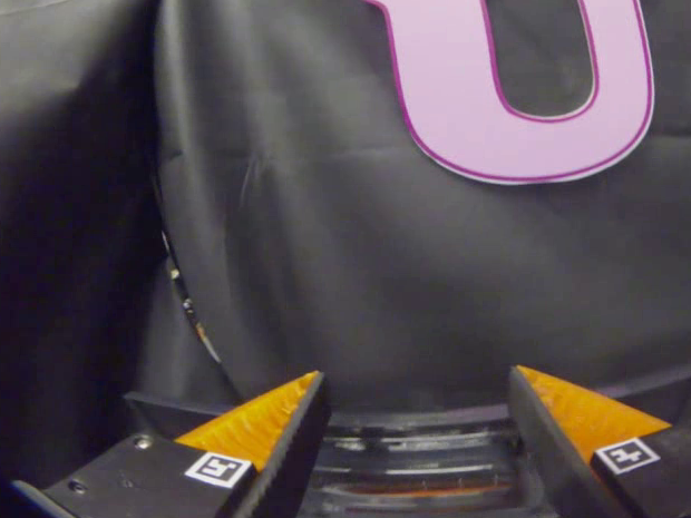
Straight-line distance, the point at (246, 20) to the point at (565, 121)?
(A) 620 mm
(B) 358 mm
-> (B) 358 mm
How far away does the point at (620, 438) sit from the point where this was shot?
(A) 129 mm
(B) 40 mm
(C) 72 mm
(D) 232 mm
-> (C) 72 mm
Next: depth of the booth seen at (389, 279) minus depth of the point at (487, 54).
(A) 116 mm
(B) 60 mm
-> (A) 116 mm
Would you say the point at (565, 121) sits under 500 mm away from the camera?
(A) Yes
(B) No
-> (A) Yes
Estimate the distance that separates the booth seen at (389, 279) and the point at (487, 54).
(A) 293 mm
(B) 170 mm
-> (A) 293 mm
